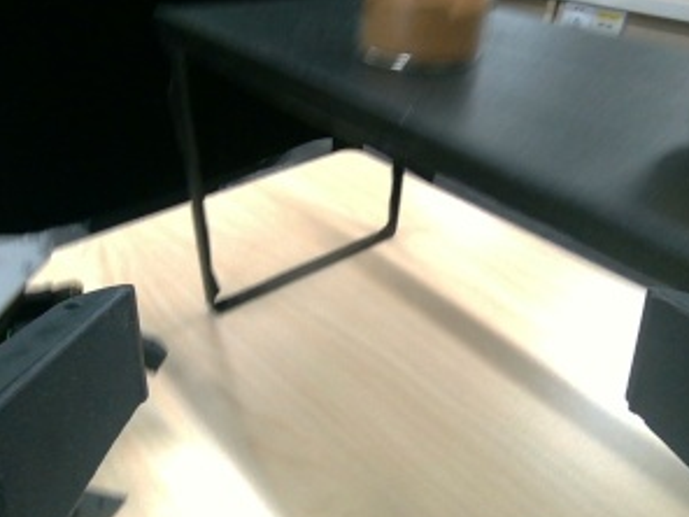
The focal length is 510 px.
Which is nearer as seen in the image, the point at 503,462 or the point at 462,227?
the point at 503,462

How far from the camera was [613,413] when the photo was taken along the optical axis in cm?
30.7

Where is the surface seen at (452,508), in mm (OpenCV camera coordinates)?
(55, 126, 253)

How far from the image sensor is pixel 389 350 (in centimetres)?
33.9

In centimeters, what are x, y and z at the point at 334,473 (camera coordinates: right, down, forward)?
(-0.6, 11.4, 26.7)

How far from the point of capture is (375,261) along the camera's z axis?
16.39 inches

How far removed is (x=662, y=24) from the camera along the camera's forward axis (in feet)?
4.23

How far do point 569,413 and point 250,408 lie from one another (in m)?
0.19

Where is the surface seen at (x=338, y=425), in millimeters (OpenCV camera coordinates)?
(-3, 96, 291)

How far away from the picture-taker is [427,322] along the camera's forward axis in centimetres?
36.2

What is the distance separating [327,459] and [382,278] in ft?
0.54

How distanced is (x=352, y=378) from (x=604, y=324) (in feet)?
0.63

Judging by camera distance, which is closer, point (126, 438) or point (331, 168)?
point (126, 438)

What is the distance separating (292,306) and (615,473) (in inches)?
8.88

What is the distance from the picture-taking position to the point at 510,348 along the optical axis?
1.133 ft

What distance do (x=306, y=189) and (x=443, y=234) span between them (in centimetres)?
14.5

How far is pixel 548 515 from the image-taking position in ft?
0.83

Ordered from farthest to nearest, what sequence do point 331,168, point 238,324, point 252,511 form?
point 331,168, point 238,324, point 252,511

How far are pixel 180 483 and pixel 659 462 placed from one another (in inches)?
10.34

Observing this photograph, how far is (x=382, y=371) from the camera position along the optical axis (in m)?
0.32

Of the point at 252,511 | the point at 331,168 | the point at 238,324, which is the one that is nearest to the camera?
the point at 252,511

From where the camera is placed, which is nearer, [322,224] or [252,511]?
[252,511]

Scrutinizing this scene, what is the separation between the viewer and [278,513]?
0.820ft
